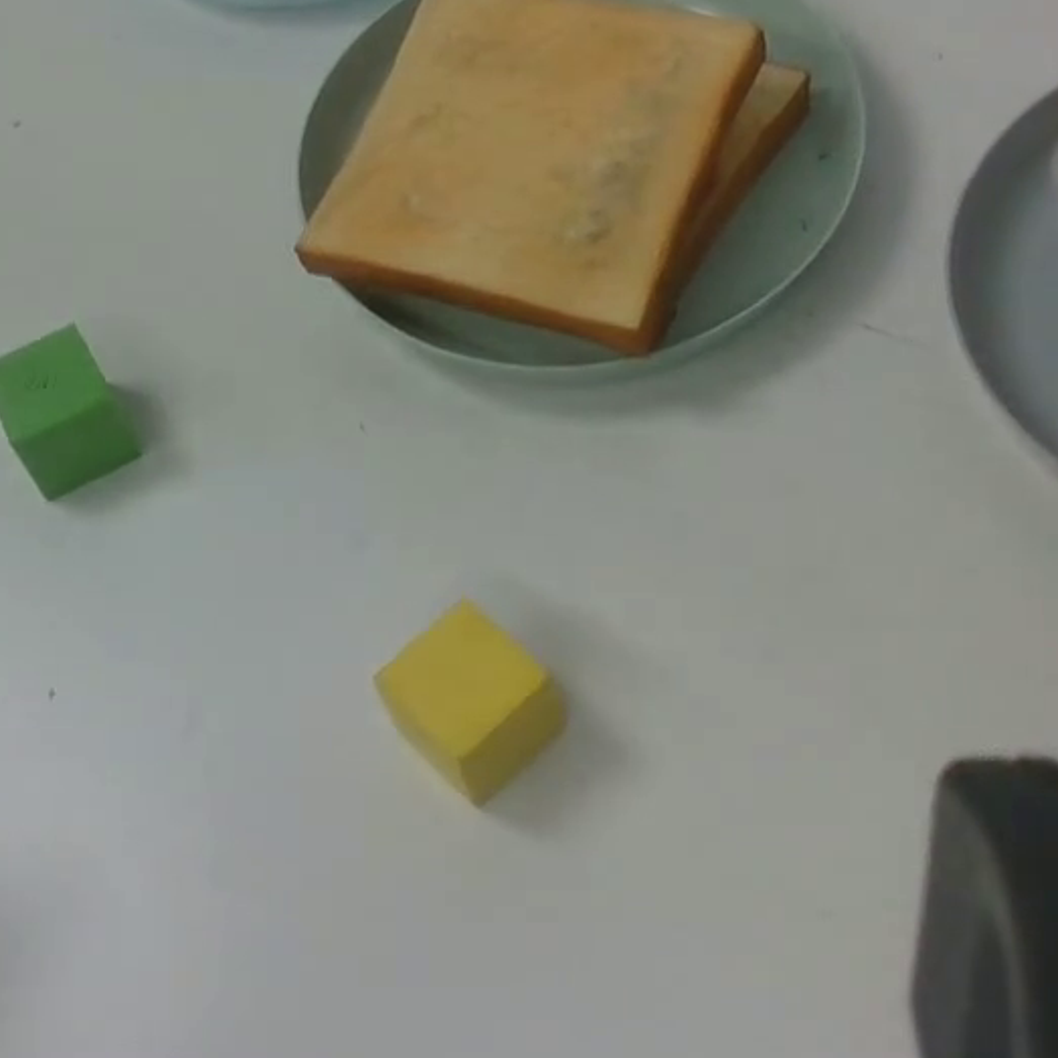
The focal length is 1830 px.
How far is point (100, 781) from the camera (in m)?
0.54
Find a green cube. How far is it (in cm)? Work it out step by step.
Location: (61, 413)
Edges: (27, 346), (93, 480)
Size in pixels = √((93 − 27)² + (480 − 346)²) = 149 px
Actual size ≈ 4.8 cm
Distance from the camera = focal length × actual size / size in pixels = 1830 × 4.8 / 149 = 59.0 cm
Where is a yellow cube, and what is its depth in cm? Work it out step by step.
Location: (466, 686)
Edges: (413, 639), (529, 760)
Size in pixels = √((529 − 413)² + (760 − 639)²) = 168 px
Actual size ≈ 4.7 cm
Distance from the camera = focal length × actual size / size in pixels = 1830 × 4.7 / 168 = 51.2 cm
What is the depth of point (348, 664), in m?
0.54
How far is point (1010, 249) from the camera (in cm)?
56.6
